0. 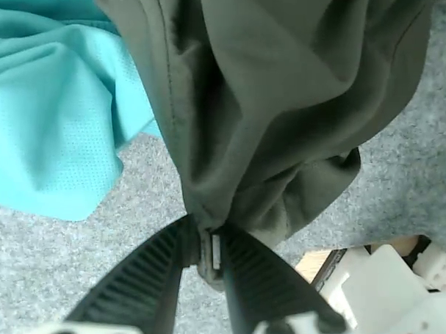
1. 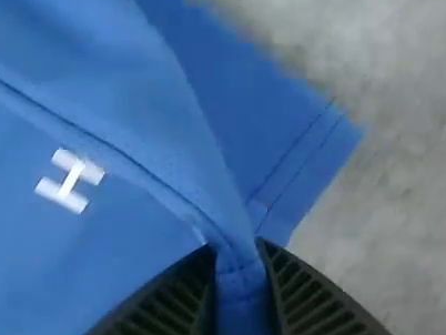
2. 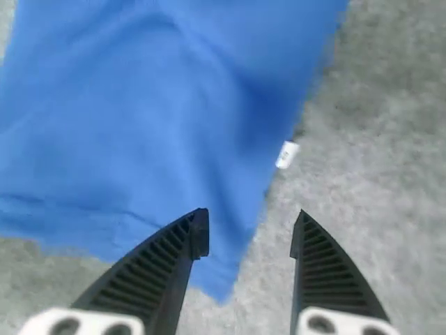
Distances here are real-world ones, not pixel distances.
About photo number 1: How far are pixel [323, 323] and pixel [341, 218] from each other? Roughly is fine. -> 12 cm.
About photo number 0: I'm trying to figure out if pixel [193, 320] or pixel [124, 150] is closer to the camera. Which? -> Pixel [124, 150].
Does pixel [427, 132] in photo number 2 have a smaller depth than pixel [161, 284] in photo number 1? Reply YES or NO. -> NO.
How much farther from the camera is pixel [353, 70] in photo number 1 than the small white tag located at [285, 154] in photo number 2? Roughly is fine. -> 3 cm.
